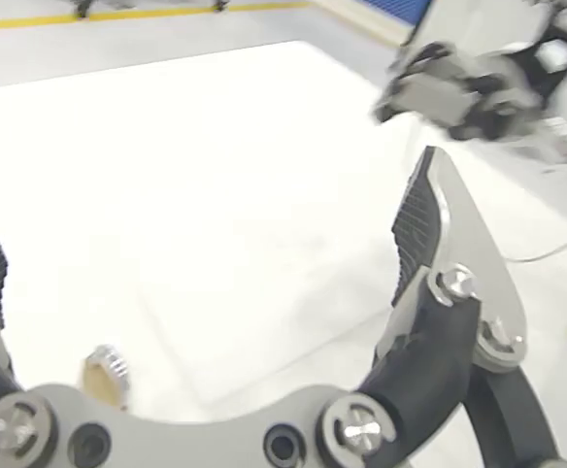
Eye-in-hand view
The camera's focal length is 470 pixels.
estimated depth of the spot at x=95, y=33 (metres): 2.03
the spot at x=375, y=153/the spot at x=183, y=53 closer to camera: spot at x=375, y=153
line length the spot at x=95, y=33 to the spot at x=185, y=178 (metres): 1.95
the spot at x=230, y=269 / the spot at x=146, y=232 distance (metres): 0.09
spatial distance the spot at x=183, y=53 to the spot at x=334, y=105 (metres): 1.67
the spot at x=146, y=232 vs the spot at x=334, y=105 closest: spot at x=146, y=232
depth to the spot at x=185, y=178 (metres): 0.50
